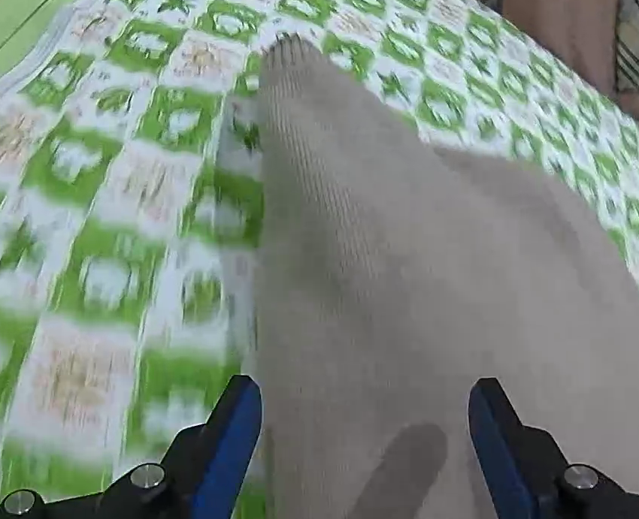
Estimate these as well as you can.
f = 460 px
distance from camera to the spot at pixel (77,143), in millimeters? 207 millimetres
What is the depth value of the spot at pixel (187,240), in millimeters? 209 millimetres
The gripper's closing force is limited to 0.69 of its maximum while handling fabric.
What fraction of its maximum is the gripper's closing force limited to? The closing force is limited to 0.69 of its maximum.
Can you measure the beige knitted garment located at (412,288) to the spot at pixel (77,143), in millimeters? 176 millimetres
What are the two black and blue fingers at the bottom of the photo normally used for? Gripping and picking things up
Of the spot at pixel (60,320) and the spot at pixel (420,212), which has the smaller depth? the spot at pixel (60,320)
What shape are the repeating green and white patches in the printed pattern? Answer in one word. Square
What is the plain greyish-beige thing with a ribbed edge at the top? A knitted garment
